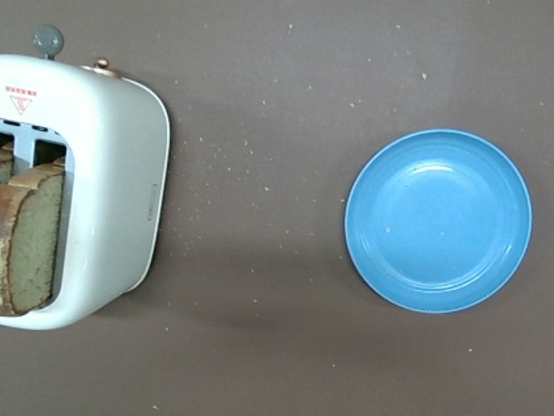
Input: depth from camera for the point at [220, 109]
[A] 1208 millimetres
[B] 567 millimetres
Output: [B]
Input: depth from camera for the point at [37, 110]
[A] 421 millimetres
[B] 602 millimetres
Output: [A]
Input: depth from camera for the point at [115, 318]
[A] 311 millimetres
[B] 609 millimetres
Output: [B]
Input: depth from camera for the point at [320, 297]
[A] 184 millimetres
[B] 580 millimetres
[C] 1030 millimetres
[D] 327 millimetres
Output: [B]
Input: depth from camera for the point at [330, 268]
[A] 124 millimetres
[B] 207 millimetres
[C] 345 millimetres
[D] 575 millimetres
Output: [D]
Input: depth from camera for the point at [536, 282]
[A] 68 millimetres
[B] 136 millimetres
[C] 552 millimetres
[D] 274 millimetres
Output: [C]
